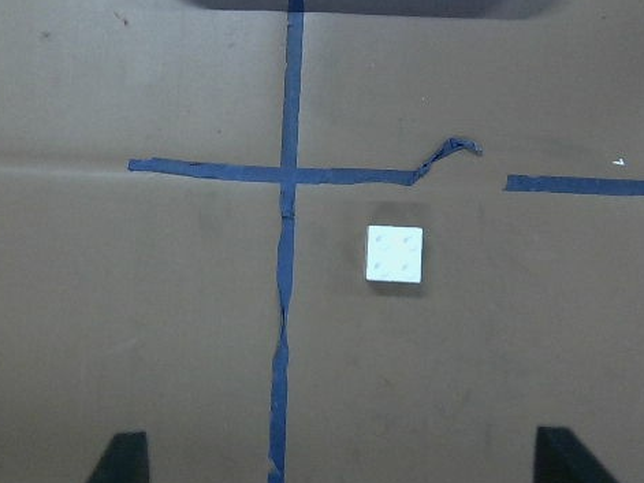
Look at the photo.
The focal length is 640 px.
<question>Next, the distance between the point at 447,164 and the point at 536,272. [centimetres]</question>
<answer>roughly 8.5cm</answer>
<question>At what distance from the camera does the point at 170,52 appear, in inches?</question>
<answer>Somewhere near 15.7in.</answer>
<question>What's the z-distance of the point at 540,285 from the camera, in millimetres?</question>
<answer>It's roughly 396mm from the lens.</answer>
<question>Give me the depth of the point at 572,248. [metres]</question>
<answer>I'd estimate 0.396m.</answer>
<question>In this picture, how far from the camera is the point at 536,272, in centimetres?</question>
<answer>Its depth is about 39.6cm.</answer>
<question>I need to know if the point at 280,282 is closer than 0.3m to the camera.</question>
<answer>No</answer>
